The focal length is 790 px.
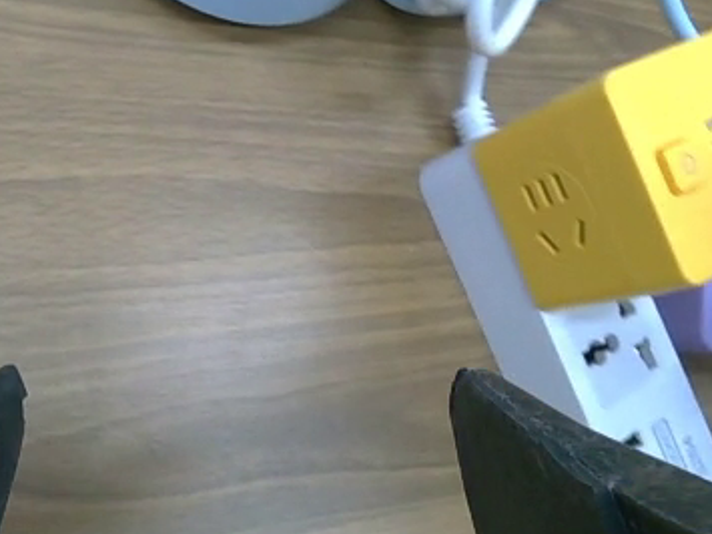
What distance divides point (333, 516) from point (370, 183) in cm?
11.0

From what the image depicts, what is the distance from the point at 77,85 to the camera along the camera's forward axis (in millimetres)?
227

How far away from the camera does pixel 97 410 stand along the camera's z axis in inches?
8.34

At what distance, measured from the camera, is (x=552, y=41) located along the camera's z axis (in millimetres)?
327

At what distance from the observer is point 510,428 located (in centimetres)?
12.0

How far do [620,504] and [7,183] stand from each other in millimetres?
185

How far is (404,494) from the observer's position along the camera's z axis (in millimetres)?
254

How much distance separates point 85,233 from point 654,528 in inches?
7.14

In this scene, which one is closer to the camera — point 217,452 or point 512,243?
point 217,452

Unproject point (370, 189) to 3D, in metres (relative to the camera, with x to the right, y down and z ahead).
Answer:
(0.004, -0.026, 0.271)

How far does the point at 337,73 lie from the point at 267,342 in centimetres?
9.8

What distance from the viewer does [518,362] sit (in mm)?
273

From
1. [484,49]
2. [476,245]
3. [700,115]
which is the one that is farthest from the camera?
[476,245]

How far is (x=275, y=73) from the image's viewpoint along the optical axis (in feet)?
0.858

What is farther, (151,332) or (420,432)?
(420,432)

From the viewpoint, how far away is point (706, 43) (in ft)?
0.725

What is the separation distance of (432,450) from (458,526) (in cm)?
2.7

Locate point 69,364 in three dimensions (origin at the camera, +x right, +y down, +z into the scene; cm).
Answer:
(-8.0, 2.7, 21.1)

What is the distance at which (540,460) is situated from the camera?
107 millimetres

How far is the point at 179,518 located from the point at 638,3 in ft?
0.946

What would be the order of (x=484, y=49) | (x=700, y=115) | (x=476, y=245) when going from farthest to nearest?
(x=476, y=245)
(x=484, y=49)
(x=700, y=115)

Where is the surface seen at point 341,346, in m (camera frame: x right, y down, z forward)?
(-0.005, 0.026, 0.254)

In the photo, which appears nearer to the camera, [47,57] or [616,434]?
[47,57]
